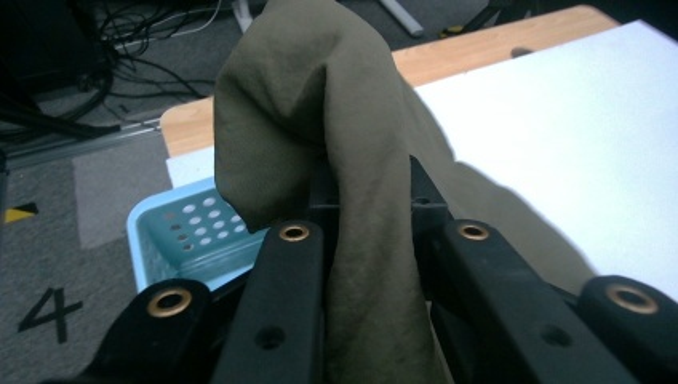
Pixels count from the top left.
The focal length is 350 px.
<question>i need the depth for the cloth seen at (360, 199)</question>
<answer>82 mm</answer>
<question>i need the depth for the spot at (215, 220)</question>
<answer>280 mm</answer>
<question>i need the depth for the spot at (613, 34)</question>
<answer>581 mm</answer>
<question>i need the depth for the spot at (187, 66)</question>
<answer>1483 mm</answer>
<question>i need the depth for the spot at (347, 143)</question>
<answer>86 mm</answer>
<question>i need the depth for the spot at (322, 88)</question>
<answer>97 mm</answer>
